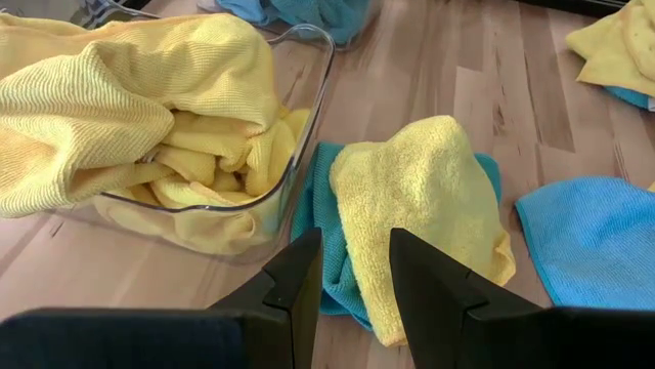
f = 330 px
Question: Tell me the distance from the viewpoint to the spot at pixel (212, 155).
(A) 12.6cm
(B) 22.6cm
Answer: B

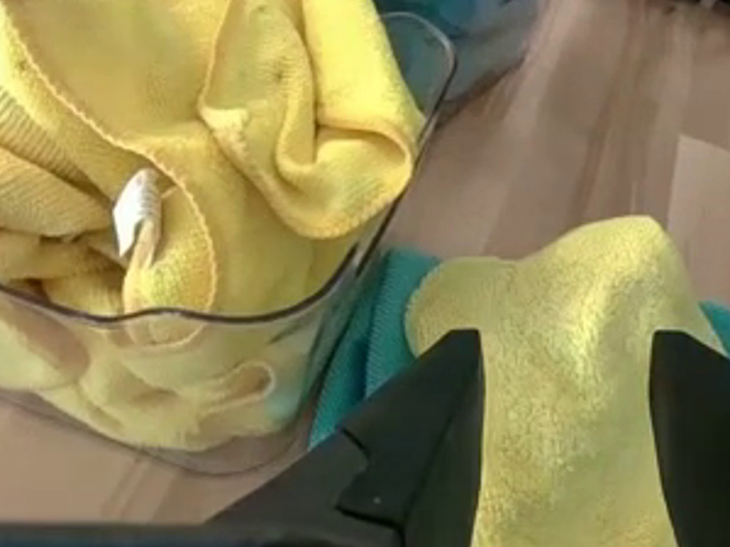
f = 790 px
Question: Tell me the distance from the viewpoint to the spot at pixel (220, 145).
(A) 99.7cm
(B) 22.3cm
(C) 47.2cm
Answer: B

